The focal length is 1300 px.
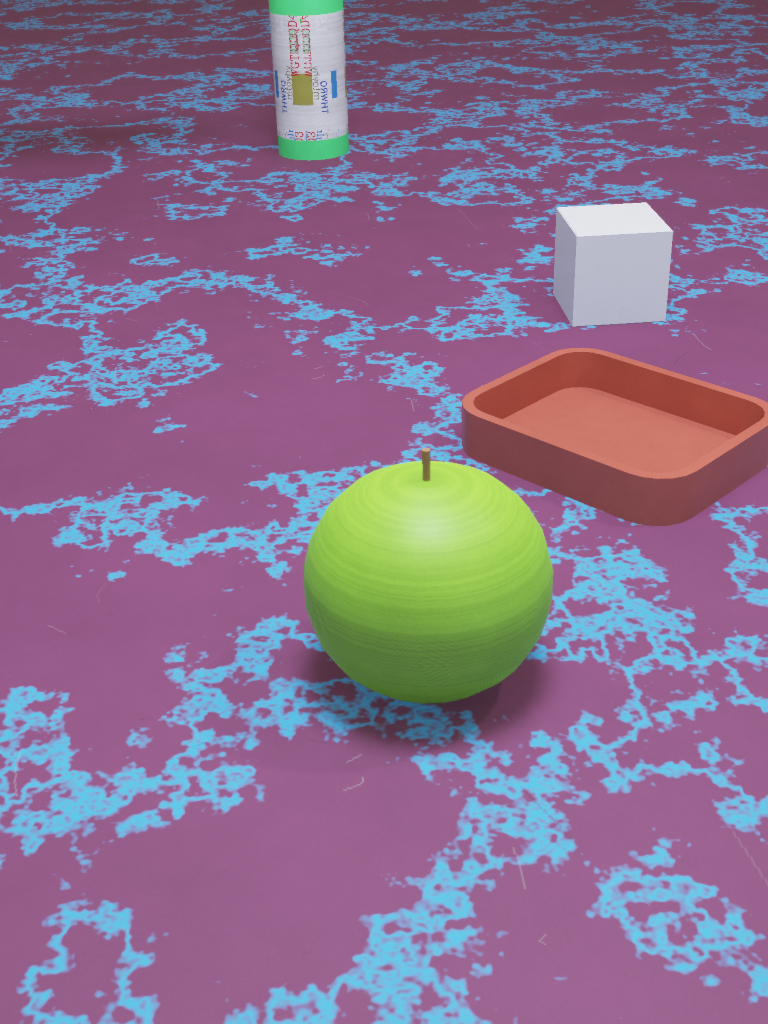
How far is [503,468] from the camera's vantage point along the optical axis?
21.76 inches

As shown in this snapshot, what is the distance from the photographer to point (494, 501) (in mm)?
392

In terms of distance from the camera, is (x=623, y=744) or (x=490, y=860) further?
(x=623, y=744)

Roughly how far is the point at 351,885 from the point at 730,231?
597 mm

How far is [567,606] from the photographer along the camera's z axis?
0.463 m

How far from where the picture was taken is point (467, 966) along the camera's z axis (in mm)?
326

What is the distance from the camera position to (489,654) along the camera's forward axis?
385 millimetres

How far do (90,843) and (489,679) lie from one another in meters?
0.126

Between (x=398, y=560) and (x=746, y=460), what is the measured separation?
0.709 feet

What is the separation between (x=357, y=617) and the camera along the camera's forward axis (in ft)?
1.254

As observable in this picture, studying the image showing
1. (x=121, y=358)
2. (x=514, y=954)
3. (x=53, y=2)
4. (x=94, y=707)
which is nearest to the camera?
(x=514, y=954)

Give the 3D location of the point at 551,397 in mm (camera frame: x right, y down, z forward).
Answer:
(79, -54, 609)

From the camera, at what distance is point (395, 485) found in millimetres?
395

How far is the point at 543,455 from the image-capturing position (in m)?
0.533

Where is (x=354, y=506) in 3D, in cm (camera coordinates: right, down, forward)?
(-0.9, -0.2, 39.4)

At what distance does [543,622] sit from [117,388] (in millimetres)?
314

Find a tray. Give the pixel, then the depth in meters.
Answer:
(618, 429), 0.578 meters

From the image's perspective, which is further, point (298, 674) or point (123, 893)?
point (298, 674)
